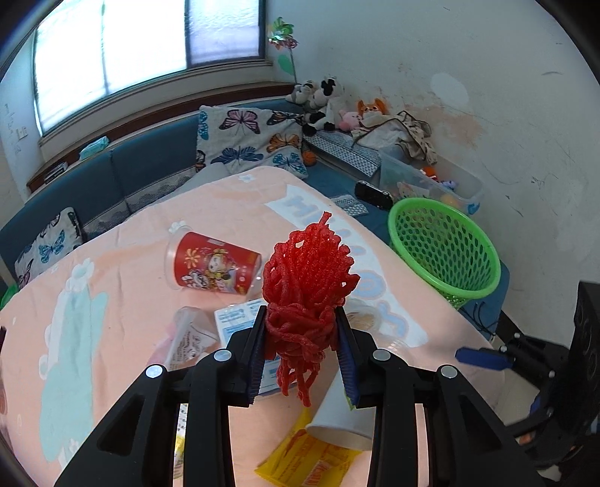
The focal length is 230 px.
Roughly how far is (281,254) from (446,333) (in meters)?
0.284

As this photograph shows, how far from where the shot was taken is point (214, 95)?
111.8 centimetres

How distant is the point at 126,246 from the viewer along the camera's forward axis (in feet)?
1.190

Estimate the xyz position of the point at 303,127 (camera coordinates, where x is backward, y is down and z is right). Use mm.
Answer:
(-1204, -747, 25)

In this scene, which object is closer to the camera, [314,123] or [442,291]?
[442,291]

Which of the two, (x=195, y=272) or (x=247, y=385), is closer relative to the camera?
(x=247, y=385)

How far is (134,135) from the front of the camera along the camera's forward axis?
90.7cm

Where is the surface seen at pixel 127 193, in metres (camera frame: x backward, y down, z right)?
(-0.916, -0.318, -0.885)

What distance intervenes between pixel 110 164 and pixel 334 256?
1.251m

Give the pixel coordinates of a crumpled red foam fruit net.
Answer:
(306,281)

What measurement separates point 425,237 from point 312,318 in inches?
20.84

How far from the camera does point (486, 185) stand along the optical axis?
2.335 ft

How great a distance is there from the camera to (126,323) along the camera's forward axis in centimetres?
25.9

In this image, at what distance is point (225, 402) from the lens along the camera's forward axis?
6.3 centimetres

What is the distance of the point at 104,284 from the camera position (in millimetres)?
300

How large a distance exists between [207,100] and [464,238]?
1.488 meters

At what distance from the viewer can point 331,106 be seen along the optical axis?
108.4cm

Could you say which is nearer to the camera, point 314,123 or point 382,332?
point 382,332
